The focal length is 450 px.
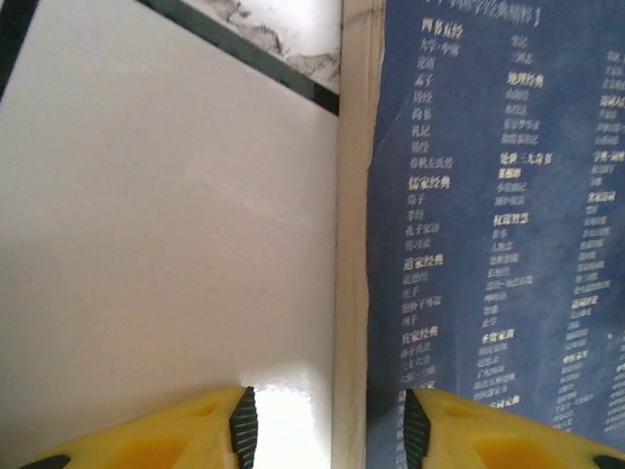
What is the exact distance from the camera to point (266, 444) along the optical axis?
0.10m

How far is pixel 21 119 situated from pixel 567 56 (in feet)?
0.38

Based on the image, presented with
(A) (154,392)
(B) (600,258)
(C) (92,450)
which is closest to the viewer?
(C) (92,450)

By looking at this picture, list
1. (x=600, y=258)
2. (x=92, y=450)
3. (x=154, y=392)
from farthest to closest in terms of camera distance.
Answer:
(x=600, y=258) > (x=154, y=392) > (x=92, y=450)

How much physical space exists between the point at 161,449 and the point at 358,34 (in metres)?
0.08

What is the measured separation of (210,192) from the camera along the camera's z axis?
88 millimetres

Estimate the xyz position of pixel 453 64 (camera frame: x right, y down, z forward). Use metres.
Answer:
(0.030, -0.036, 0.093)

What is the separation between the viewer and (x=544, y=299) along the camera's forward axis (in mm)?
117

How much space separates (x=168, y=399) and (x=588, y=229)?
4.54 inches

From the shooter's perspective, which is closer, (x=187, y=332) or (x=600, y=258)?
(x=187, y=332)

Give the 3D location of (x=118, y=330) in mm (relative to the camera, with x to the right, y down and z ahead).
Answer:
(-37, 18, 85)

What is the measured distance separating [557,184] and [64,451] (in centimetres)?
11.9

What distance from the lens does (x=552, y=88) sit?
4.17 inches

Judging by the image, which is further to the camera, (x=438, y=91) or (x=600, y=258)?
(x=600, y=258)

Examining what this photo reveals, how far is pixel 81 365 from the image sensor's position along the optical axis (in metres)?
0.08

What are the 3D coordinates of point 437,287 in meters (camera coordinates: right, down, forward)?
(0.029, 0.012, 0.101)

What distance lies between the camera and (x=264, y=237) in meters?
0.09

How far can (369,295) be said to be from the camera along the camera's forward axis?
9.4 centimetres

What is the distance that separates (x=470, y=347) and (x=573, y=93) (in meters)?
0.07

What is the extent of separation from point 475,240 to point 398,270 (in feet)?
0.07

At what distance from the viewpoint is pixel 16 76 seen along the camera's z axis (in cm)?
7.2

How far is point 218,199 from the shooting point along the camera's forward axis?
0.291 ft

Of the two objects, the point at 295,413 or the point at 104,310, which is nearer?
the point at 104,310
